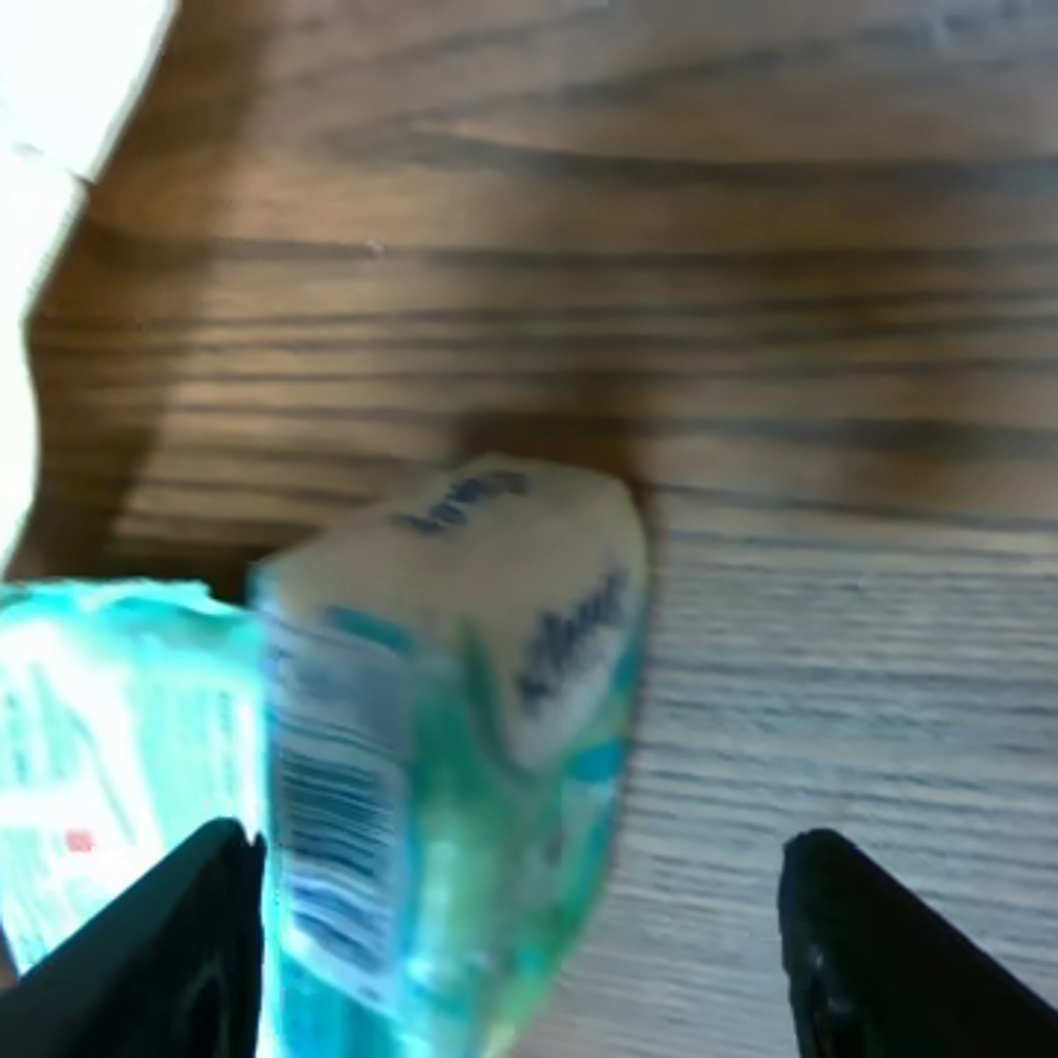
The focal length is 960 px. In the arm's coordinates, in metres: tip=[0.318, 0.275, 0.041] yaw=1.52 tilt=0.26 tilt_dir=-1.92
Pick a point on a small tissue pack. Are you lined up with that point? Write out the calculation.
Small tissue pack: at (459, 706)
Going straight down, the gripper lands at: (599, 750)
Error right in the image ≈ -0.010 m
Error up in the image ≈ 0.017 m
Image right, in the arm's axes = (cos(yaw), sin(yaw)) = (cos(1.52), sin(1.52)) = (0.051, 0.999)
Image up, in the arm's axes = (-sin(yaw), cos(yaw)) = (-0.999, 0.051)
Move = error right · image right + error up · image up = -0.010 · (0.051, 0.999) + 0.017 · (-0.999, 0.051) = (-0.017, -0.009) m
New position = tip + move = (0.318, 0.275) + (-0.017, -0.009) = (0.301, 0.266) m
Length of the move = √((-0.017)² + (-0.009)²) = 0.019 m
Lined up (within 0.02 m)? 0.019 < 0.02, so yes
